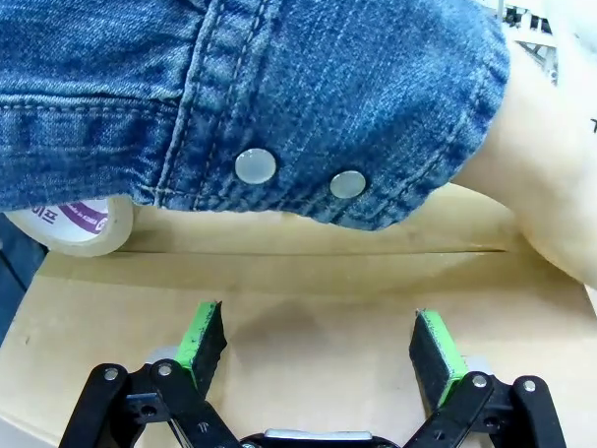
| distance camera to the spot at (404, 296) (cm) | 15.2 |
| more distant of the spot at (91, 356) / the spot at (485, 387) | spot at (91, 356) |
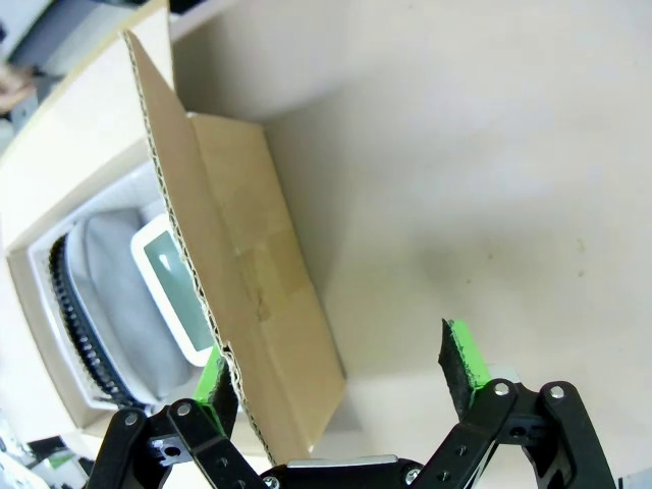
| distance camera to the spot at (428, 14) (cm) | 24.2 |
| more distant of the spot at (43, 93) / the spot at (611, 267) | spot at (43, 93) |
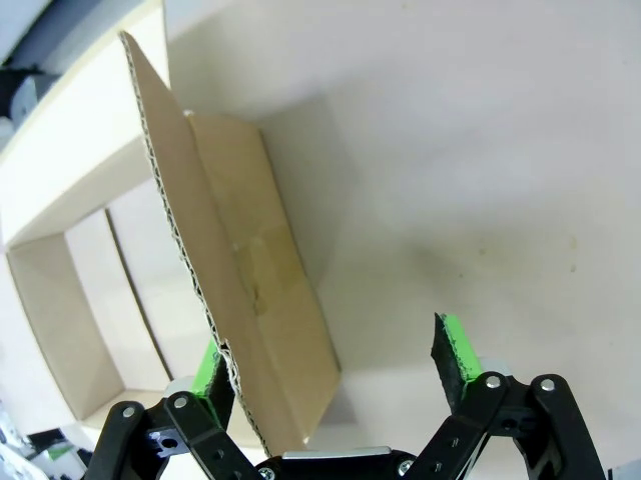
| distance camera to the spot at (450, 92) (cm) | 25.1 |
